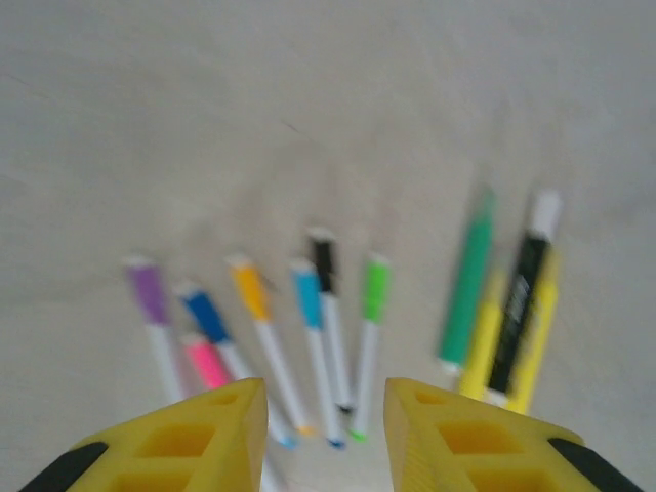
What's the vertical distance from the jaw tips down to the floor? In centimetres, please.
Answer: 15.7 centimetres
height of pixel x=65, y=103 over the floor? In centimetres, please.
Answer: 0.0 centimetres
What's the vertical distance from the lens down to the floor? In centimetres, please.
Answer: 25.2 centimetres
